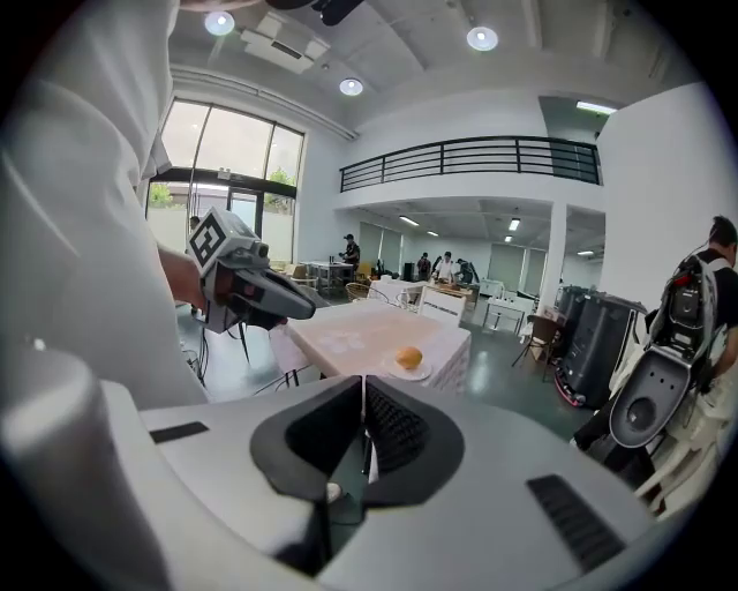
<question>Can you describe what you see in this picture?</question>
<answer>A fisheye view over gripper jaws shows a bright, high-ceilinged room with tables, chairs and several people, and someone close by on the left holding another gripper-like device.</answer>
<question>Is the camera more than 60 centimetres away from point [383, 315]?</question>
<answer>Yes</answer>
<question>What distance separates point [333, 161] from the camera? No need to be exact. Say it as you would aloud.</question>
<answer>Four hundred forty-five centimetres</answer>
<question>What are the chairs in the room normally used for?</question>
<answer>They are used for sitting on.</answer>
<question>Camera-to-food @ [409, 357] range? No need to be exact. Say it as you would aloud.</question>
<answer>Forty-nine centimetres</answer>
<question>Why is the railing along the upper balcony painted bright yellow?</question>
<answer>It isn't yellow; the railing is black.</answer>
